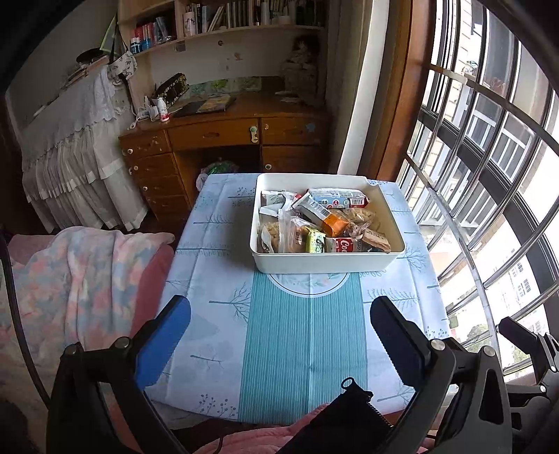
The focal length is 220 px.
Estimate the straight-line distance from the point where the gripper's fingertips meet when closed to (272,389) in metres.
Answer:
0.290

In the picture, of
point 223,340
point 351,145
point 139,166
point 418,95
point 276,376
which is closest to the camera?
point 276,376

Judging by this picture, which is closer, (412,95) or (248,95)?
(412,95)

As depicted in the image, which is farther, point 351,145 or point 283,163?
point 283,163

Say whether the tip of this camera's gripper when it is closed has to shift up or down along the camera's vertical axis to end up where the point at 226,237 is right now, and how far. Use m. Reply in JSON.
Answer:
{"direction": "up", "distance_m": 0.034}

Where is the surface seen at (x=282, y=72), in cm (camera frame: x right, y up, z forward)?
(3.0, 106.8, 110.2)

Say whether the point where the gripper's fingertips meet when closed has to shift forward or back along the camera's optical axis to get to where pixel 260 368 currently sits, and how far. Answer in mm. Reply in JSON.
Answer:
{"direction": "forward", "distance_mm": 200}

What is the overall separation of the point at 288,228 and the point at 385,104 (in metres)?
0.638

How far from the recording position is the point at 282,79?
1141 millimetres

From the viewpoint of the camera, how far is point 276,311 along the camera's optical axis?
0.402 meters

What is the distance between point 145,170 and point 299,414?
1.384 metres

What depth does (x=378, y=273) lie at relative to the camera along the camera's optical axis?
44.9cm

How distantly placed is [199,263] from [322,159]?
0.867 metres

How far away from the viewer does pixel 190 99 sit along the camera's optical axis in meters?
1.150

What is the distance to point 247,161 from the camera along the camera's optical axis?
1.482 metres

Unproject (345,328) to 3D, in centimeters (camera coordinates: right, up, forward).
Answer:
(13.1, -17.7, 37.5)

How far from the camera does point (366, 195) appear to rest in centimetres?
55.7

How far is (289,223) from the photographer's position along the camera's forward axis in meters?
0.427

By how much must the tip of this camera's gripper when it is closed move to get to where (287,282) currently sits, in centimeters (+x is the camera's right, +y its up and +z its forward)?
(1.9, -6.1, 31.0)

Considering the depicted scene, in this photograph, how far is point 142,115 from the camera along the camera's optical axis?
99.4 centimetres

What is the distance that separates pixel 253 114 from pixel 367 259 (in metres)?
0.842

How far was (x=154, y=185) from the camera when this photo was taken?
1.198 meters

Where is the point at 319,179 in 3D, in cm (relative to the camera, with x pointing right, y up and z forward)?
(10.7, 14.8, 53.4)

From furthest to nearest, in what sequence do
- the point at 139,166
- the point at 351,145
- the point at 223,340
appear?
1. the point at 139,166
2. the point at 351,145
3. the point at 223,340

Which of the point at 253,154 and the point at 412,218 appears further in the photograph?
the point at 253,154

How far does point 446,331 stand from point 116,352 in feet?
1.827

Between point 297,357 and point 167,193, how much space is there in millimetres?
1284
